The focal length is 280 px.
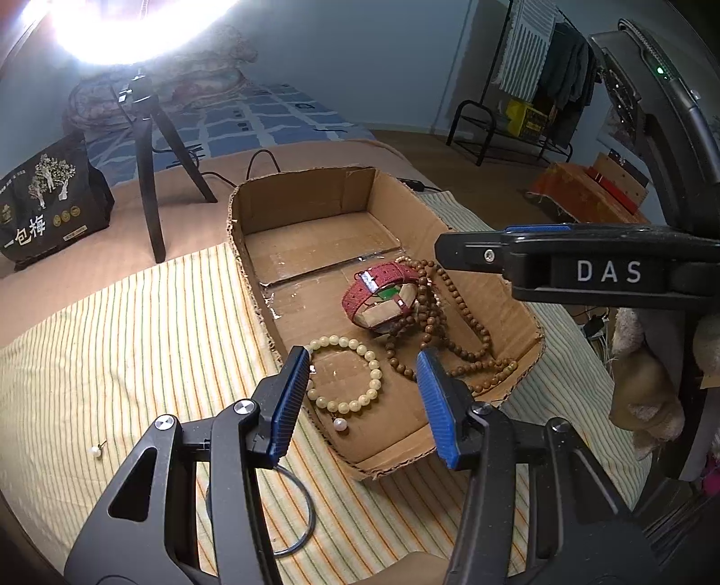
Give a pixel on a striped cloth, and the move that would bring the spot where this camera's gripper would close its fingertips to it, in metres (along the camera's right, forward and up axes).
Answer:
[134, 341], offset (-0.192, 0.045, -0.014)

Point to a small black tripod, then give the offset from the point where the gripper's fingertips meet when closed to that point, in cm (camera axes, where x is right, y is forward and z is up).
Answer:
(146, 149), offset (-21.6, 6.3, 17.2)

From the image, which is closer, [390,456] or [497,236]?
[497,236]

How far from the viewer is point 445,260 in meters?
0.138

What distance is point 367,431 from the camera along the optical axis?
16.6 cm

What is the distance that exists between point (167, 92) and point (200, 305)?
94.6 cm

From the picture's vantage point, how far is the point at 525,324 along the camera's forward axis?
0.612ft

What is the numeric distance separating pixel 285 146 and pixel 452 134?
1631mm

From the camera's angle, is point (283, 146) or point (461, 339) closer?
point (461, 339)

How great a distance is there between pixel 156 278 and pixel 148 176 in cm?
10.7

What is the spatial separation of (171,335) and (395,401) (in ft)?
0.610

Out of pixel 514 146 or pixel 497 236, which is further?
pixel 514 146

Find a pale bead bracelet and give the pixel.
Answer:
(346, 378)

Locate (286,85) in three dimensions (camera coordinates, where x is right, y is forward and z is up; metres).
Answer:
(-0.366, 1.092, 0.993)

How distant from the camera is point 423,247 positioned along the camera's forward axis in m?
0.273

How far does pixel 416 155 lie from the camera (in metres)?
1.453

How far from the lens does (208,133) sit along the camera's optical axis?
1.749 feet

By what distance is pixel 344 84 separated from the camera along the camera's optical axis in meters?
1.341

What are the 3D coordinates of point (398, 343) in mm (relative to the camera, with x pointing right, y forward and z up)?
(30, 215, -47)

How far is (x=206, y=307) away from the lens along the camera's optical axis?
214 mm

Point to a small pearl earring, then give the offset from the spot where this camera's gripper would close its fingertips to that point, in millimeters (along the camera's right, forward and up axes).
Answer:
[340,424], offset (-12, 31, -55)
